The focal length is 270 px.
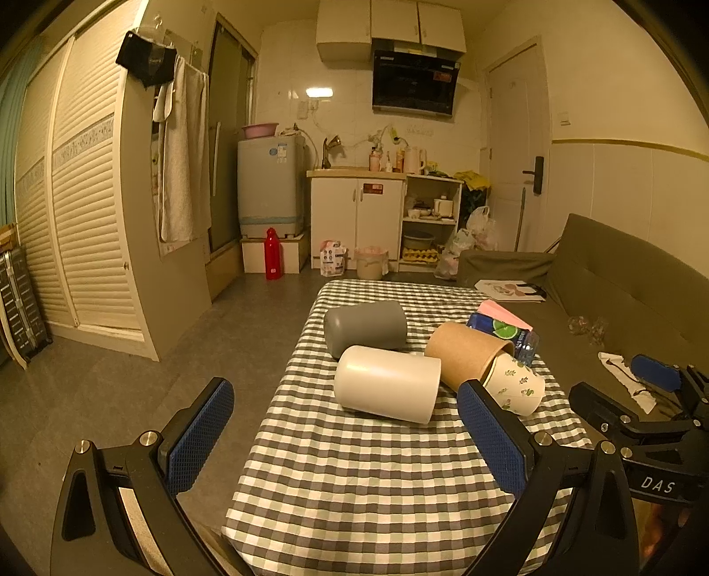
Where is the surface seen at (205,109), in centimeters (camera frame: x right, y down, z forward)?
(-78.1, -108.8, 109.7)

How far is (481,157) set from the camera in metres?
2.08

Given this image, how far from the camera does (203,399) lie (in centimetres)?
8.5

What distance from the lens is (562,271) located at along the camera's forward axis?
3.304 feet

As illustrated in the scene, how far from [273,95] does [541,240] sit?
8.239ft

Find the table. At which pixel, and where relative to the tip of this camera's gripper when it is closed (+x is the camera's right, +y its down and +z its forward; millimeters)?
(355,479), offset (9, 122, 75)

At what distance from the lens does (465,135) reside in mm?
2013

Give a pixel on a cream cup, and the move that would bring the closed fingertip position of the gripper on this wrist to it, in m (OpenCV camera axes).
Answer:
(387,389), offset (0.041, 0.047, 0.119)

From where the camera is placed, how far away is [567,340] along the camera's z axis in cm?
74.6

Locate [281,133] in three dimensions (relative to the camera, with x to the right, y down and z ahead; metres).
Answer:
(-0.523, -1.403, 1.902)

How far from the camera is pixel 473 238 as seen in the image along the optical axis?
2004 millimetres

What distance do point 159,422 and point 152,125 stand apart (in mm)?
1251

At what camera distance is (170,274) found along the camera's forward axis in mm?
1158

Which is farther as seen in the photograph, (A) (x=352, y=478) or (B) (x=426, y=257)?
(B) (x=426, y=257)

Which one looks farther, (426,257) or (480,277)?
(426,257)

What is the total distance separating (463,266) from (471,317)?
3.249 ft

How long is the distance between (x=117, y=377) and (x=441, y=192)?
261.1 cm

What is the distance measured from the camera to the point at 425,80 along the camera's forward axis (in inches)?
65.85

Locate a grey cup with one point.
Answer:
(366, 327)

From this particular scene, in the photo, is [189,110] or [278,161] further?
[278,161]
